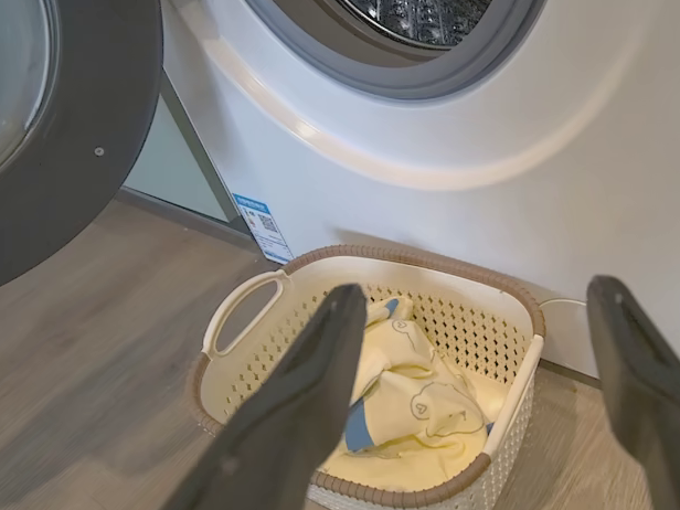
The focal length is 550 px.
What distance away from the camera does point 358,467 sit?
43.9 centimetres

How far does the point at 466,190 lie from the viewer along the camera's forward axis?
44.0 centimetres

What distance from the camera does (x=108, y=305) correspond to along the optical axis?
2.934ft

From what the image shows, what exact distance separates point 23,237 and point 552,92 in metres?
0.442

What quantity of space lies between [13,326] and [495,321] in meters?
0.744

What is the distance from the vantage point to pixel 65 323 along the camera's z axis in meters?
0.888

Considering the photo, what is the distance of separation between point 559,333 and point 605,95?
0.262 metres

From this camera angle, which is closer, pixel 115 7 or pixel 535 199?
pixel 535 199

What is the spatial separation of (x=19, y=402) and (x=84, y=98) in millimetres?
473

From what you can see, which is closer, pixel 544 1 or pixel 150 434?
pixel 544 1

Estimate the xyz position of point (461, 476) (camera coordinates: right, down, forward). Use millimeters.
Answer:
(79, 146, 354)

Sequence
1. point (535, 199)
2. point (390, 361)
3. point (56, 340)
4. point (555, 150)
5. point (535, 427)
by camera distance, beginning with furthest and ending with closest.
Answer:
point (56, 340)
point (535, 427)
point (390, 361)
point (535, 199)
point (555, 150)

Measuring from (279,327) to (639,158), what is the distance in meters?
0.389

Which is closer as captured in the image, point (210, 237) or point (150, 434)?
point (150, 434)

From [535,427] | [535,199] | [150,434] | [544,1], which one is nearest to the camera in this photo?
[544,1]

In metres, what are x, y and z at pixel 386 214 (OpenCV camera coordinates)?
(0.047, -0.039, 0.544)

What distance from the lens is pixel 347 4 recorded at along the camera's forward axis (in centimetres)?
50.1

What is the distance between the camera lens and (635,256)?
366mm

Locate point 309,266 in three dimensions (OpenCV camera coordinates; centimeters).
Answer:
(-2.9, 1.2, 58.6)

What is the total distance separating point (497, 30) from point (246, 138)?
343mm

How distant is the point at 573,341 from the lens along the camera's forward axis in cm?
48.4

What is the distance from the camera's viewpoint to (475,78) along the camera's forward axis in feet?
1.257

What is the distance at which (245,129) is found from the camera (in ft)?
1.993
